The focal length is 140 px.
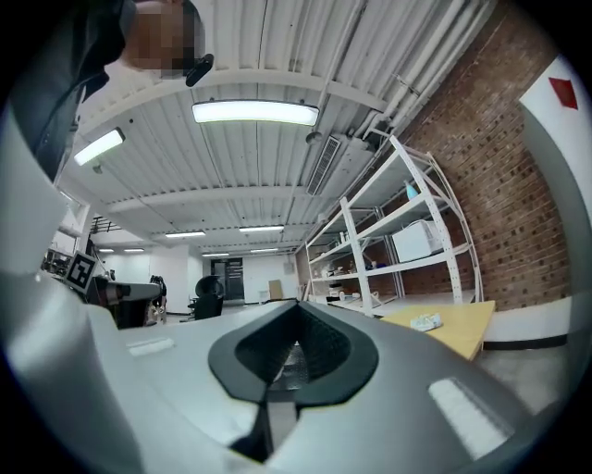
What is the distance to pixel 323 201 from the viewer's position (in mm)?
3437

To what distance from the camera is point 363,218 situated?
2.170m

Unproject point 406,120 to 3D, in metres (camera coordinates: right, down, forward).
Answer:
(1.262, -1.328, 1.144)

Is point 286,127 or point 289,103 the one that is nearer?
point 289,103

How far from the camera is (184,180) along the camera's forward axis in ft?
6.442

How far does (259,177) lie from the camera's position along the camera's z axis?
7.683ft

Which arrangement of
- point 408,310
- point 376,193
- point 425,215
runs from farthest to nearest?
point 376,193, point 425,215, point 408,310

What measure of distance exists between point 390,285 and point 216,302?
2.101 meters

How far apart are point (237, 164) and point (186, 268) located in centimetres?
430.4

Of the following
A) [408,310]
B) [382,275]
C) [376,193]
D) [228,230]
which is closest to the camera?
[408,310]

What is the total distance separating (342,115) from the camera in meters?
1.433

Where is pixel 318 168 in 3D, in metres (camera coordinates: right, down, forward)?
(0.286, -1.006, 2.054)

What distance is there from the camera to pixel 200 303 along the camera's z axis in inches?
29.22

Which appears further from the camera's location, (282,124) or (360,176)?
(360,176)

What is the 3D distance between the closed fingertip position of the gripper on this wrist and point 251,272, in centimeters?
596.5

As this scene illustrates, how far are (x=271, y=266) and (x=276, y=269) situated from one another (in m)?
0.250

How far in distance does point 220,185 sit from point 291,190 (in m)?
1.352

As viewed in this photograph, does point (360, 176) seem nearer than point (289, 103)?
No

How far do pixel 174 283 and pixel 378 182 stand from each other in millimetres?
6085

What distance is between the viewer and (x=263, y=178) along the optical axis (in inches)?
93.90

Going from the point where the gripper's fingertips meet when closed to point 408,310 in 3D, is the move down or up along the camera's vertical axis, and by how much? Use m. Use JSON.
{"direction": "down", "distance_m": 0.453}

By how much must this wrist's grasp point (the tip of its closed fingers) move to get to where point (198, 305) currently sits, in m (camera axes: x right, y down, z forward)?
(-0.650, 0.415, 0.618)

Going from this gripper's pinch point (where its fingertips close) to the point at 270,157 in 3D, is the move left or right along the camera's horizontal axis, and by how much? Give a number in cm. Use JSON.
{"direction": "left", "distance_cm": 45.2}

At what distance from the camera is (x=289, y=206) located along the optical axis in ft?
10.843

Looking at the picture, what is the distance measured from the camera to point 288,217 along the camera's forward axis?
13.050 ft

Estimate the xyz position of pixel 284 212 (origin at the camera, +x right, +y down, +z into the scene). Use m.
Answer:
(-0.426, -0.542, 3.713)

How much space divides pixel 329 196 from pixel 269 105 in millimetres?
1983
